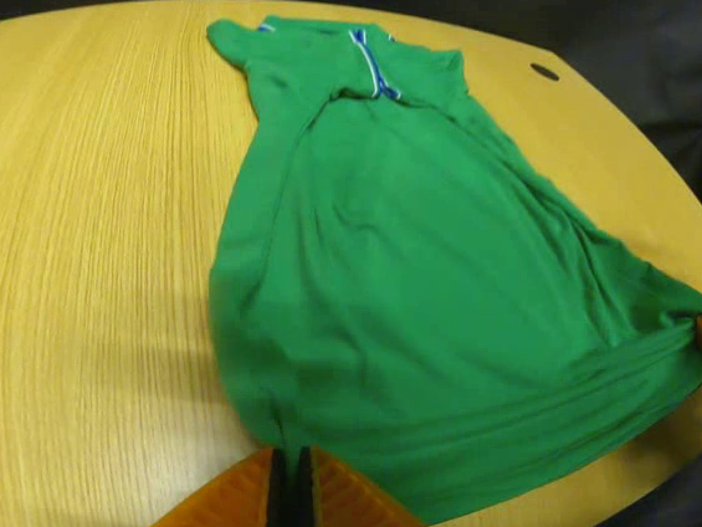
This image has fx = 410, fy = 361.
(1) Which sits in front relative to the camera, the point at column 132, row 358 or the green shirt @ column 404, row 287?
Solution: The closer one is the point at column 132, row 358.
